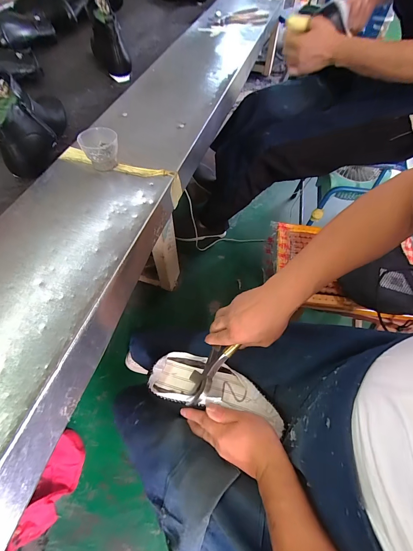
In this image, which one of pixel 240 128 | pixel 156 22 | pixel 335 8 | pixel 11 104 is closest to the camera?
pixel 11 104

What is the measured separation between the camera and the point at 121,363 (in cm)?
97.5

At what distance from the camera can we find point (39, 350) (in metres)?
0.326

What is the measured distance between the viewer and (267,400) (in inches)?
17.41

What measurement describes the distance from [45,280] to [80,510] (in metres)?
0.748

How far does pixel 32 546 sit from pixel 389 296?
3.478 feet

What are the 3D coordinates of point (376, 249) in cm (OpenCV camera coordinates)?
(22.0, -3.3, 35.5)

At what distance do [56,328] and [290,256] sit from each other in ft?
1.742

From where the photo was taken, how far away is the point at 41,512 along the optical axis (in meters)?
0.742

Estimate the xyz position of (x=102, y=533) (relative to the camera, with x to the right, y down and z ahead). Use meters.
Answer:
(-0.278, 0.687, 0.731)

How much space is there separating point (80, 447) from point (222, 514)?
64.7cm

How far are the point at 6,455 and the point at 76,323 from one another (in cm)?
14.0

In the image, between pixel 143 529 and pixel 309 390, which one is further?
pixel 143 529

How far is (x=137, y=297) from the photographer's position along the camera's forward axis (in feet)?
3.487

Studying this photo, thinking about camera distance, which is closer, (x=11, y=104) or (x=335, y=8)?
(x=11, y=104)

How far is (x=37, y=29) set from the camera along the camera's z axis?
825 millimetres

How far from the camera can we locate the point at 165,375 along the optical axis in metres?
0.455

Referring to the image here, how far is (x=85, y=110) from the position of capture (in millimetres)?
669

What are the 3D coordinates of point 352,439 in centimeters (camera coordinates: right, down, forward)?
(14.9, 16.7, 28.0)

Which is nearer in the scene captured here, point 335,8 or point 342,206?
point 335,8

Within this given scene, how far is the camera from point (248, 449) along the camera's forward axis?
366mm

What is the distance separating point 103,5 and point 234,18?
390mm

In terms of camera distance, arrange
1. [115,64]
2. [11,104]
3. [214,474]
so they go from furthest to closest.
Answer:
1. [115,64]
2. [11,104]
3. [214,474]
